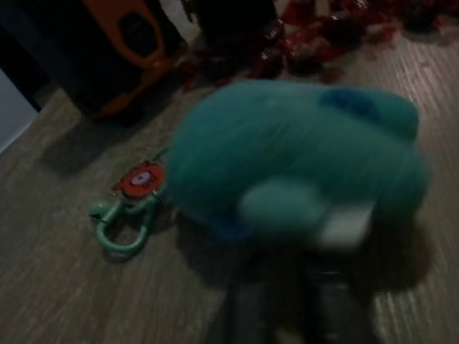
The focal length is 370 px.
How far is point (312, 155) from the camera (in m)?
0.102
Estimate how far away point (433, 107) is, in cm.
15.7
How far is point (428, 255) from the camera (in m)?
0.112
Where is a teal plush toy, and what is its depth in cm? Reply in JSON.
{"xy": [273, 159], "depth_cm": 10.4}
